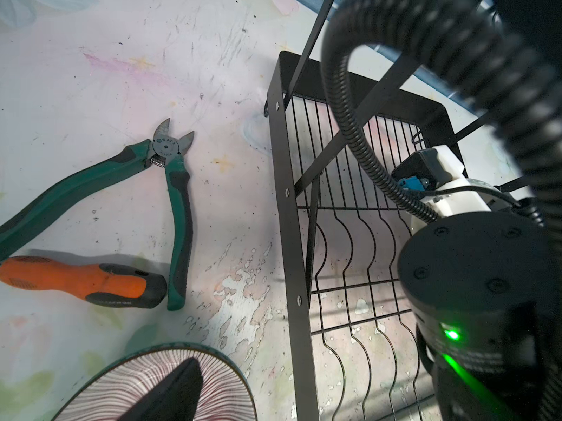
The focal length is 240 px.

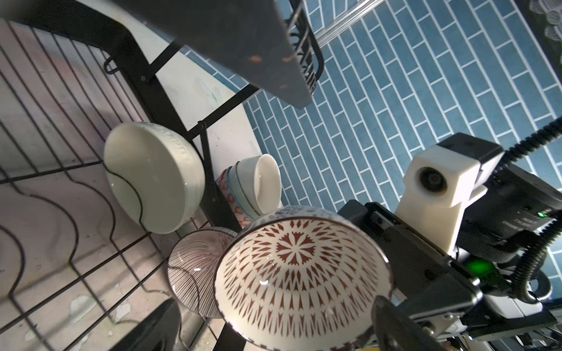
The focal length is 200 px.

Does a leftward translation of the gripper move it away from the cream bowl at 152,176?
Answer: no
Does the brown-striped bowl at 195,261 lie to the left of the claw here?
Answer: yes
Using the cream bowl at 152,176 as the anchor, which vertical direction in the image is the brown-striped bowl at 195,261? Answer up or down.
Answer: down
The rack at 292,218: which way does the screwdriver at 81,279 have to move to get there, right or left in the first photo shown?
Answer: right
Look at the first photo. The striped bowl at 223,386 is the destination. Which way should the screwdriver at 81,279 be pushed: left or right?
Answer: right
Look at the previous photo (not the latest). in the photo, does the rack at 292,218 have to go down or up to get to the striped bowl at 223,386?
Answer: down
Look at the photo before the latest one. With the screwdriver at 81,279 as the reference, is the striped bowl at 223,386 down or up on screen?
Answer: down
